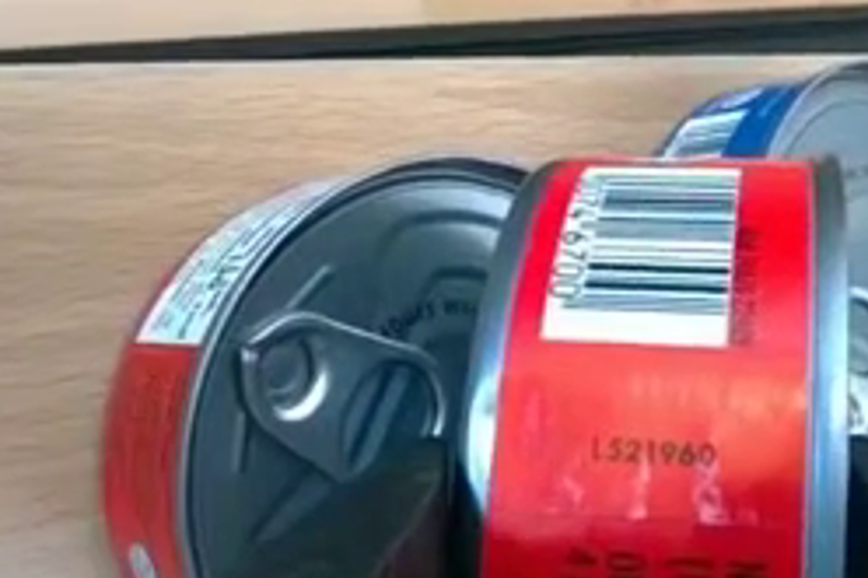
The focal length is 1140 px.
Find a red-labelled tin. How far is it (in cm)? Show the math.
Location: (656, 516)
Edge pixels: (462, 524), (840, 534)
Span in the image = sqrt((840 - 462)^2 + (534 - 524)^2) = 378 px
Real span: about 3.1 cm
Distance from the camera = focal length * real span / span in the image = 1140 * 3.1 / 378 = 9.3 cm
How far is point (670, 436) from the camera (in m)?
0.094
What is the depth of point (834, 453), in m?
0.093
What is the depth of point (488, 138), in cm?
20.1
